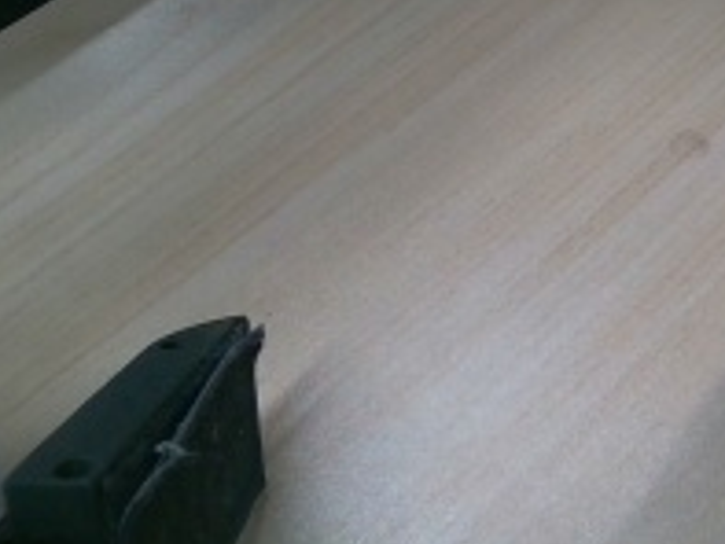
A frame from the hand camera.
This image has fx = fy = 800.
**Question:** distance camera the surface at (568, 108)
**Answer:** Seen from the camera, the surface at (568, 108) lies at a depth of 5.2 inches.

**Question:** Checking: how far is the surface at (369, 376) from my camera right now?
**Answer:** The surface at (369, 376) sits 4.3 inches from the camera.

**Question:** What's the 3D distance the surface at (53, 145) to the surface at (406, 259)?
**Answer:** The vector from the surface at (53, 145) to the surface at (406, 259) has a length of 2.5 inches.

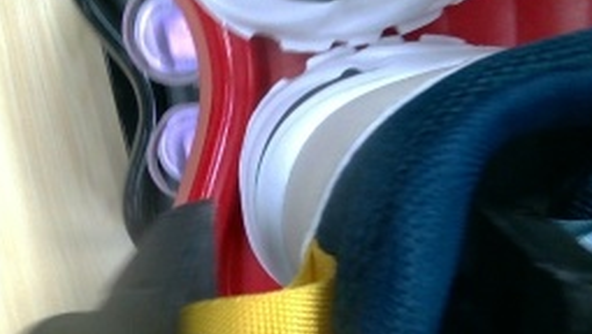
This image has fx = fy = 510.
**Question:** distance camera the surface at (530, 40)
**Answer:** Seen from the camera, the surface at (530, 40) lies at a depth of 5.8 inches.

**Question:** Checking: how far is the surface at (263, 19) from my camera right now?
**Answer:** The surface at (263, 19) sits 5.8 inches from the camera.

**Question:** What's the 3D distance the surface at (96, 219) to the surface at (38, 298)?
**Answer:** The vector from the surface at (96, 219) to the surface at (38, 298) has a length of 3.2 inches.

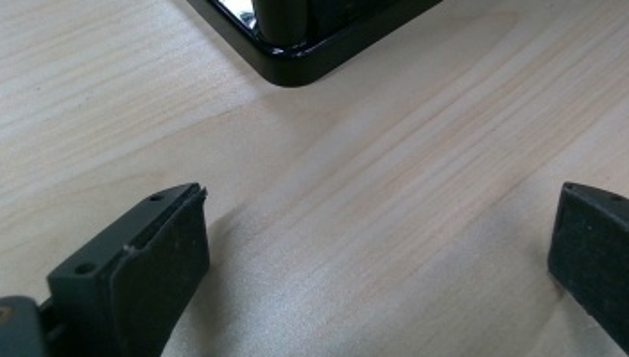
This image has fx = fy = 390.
**Question:** distance camera the surface at (43, 74)
**Answer:** Seen from the camera, the surface at (43, 74) lies at a depth of 5.2 inches.

**Question:** Checking: how far is the surface at (215, 304) from my camera right now?
**Answer:** The surface at (215, 304) sits 3.8 inches from the camera.

**Question:** What's the 3D distance the surface at (327, 4) to the surface at (626, 0)?
**Answer:** The vector from the surface at (327, 4) to the surface at (626, 0) has a length of 4.5 inches.

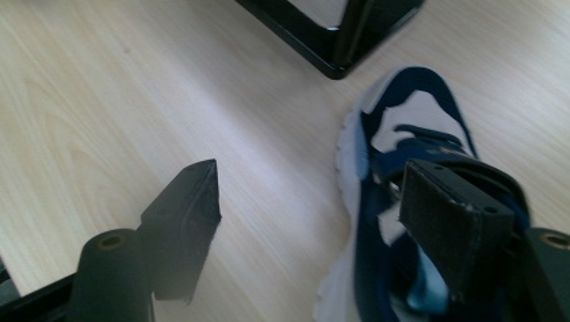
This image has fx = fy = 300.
**Question:** distance camera the surface at (337, 172)
**Answer:** Seen from the camera, the surface at (337, 172) lies at a depth of 8.8 inches.

**Question:** Checking: how far is the surface at (375, 237) from my camera right now?
**Answer:** The surface at (375, 237) sits 6.4 inches from the camera.

**Question:** What's the 3D distance the surface at (337, 172) to the surface at (41, 164)?
**Answer:** The vector from the surface at (337, 172) to the surface at (41, 164) has a length of 8.8 inches.

